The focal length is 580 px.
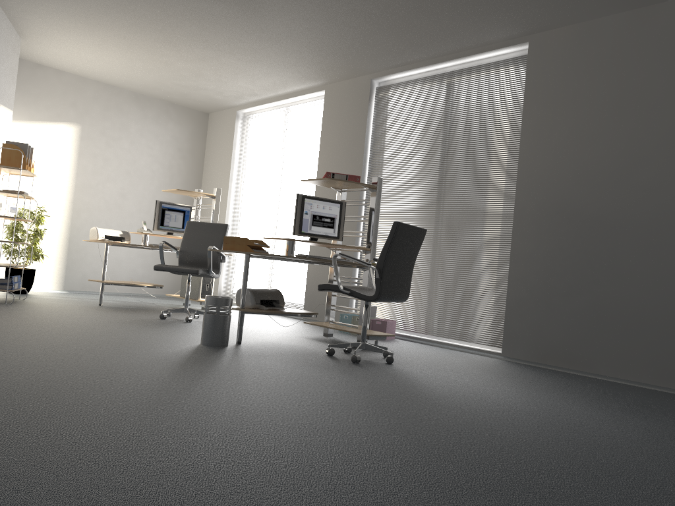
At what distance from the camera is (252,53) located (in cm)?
657

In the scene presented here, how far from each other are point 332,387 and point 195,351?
1236 millimetres

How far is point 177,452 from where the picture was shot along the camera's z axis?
1.94m

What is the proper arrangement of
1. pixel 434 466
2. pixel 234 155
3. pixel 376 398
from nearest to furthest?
pixel 434 466, pixel 376 398, pixel 234 155

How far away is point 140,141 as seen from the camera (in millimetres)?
8681

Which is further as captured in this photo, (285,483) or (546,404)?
(546,404)

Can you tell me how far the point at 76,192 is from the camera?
8.09 m

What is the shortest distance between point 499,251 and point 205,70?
14.1 ft

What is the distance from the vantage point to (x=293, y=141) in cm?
789

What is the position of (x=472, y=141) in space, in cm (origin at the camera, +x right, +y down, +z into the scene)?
(135, -111, 582)

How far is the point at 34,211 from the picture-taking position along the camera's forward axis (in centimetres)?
735

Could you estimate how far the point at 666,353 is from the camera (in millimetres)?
4334

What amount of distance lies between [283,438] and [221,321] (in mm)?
2274

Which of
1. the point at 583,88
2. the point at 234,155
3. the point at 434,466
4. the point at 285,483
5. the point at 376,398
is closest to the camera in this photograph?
the point at 285,483

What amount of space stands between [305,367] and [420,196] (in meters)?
2.96

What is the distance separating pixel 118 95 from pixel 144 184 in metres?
1.31

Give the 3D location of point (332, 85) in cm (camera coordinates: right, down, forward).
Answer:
(-6, -210, 733)

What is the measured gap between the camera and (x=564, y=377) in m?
4.51

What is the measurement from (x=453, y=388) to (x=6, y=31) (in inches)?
234

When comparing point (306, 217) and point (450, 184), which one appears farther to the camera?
point (450, 184)

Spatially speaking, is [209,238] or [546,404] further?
[209,238]

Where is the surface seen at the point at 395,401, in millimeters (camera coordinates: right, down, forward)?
(301, 776, 3052)

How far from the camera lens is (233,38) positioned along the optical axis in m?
6.17
